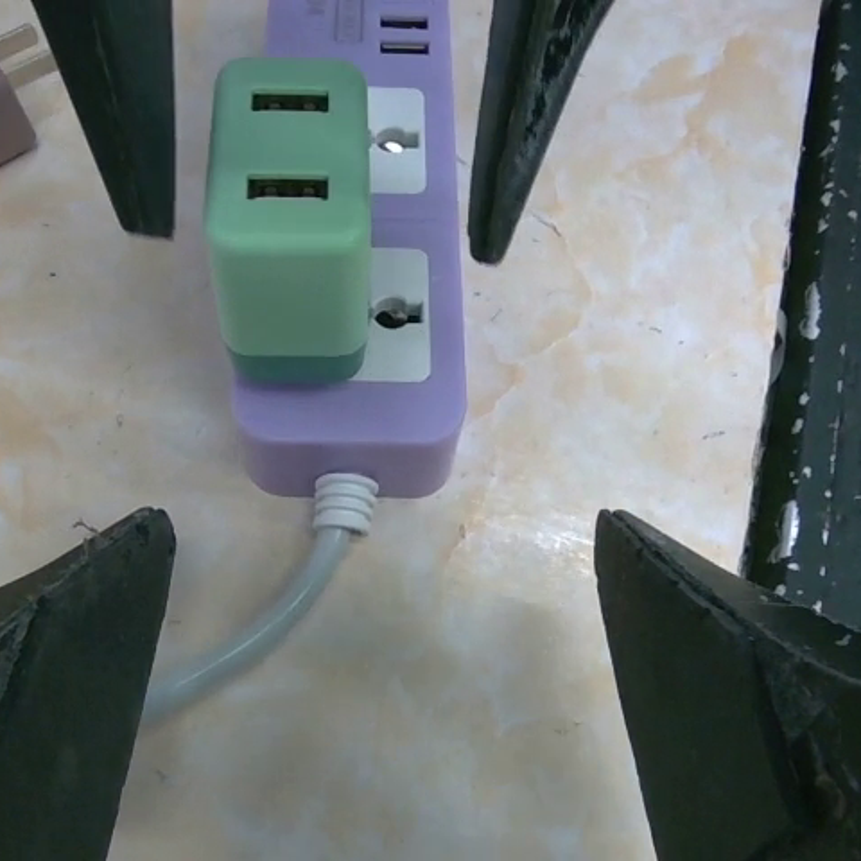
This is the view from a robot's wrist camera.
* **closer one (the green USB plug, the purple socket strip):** green USB plug
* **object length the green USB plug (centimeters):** 5.6
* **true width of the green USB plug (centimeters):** 2.5
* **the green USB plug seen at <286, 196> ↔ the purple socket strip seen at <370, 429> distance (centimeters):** 5.2
